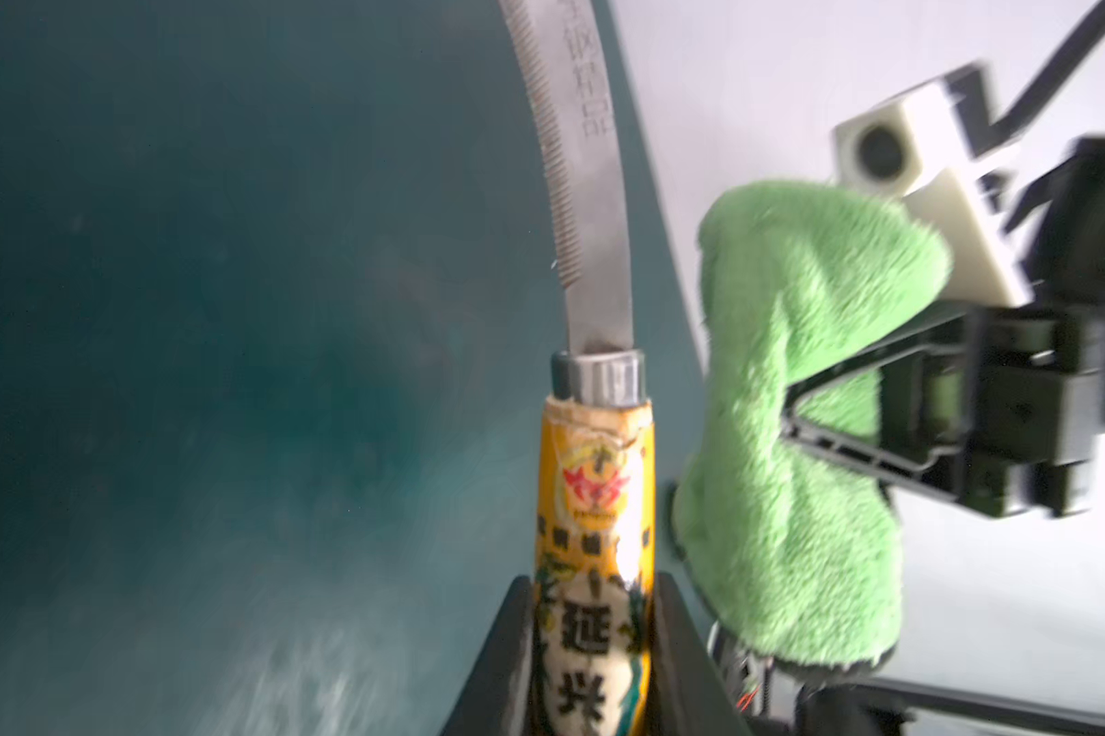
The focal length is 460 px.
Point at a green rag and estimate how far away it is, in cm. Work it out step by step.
Position in the image: (789, 491)
Edges: (768, 655), (834, 185)
Apparent size = √((834 - 768)² + (655 - 185)²) = 475 px
Actual size ≈ 13.5 cm
Depth = focal length × actual size / apparent size = 460 × 13.5 / 475 = 13.1 cm
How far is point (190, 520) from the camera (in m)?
0.128
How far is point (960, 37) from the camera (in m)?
0.435
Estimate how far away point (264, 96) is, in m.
0.165
